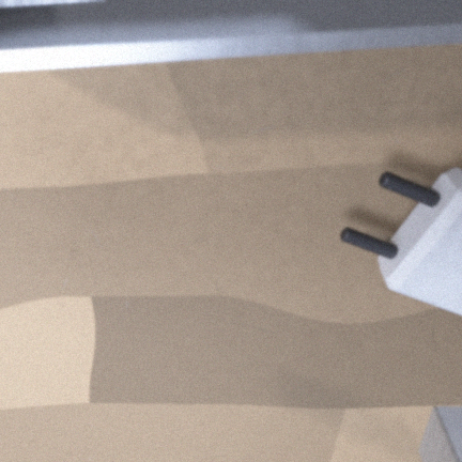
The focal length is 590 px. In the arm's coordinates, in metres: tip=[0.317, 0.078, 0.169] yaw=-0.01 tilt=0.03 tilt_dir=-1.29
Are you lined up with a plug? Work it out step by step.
Plug: at (456, 246)
Going straight down, the gripper lands at: (171, 233)
Offset right in the image ~ 0.077 m
Offset up in the image ~ 0.006 m (measured in the arm's xy plane; from this camera angle, the point appears below the landing spot)
Image right, in the arm's axes = (cos(yaw), sin(yaw)) = (cos(-0.01), sin(-0.01)) = (1.000, -0.010)
Image up, in the arm's axes = (-sin(yaw), cos(yaw)) = (0.010, 1.000)
Move = offset right * image right + offset up * image up = 0.077 * (1.000, -0.010) + 0.006 * (0.010, 1.000) = (0.077, 0.005) m
New position = tip + move = (0.317, 0.078) + (0.077, 0.005) = (0.394, 0.083) m
Length of the move = sqrt(0.077**2 + 0.005**2) = 0.077 m
Lined up (within 0.02 m)? 0.077 >= 0.02, so no
